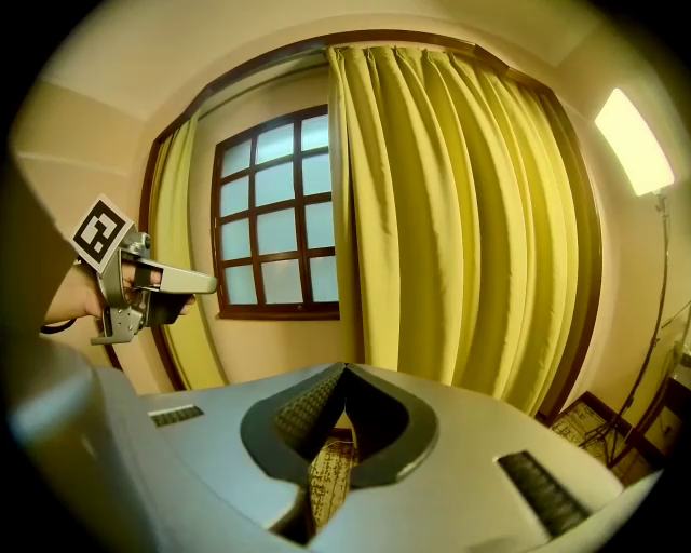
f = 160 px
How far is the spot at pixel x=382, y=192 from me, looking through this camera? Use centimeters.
51

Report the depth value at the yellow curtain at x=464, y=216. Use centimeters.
52

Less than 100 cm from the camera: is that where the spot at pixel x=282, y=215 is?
yes

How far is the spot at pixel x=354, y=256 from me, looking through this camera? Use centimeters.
55

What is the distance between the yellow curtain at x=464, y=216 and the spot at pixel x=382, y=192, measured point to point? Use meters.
0.33

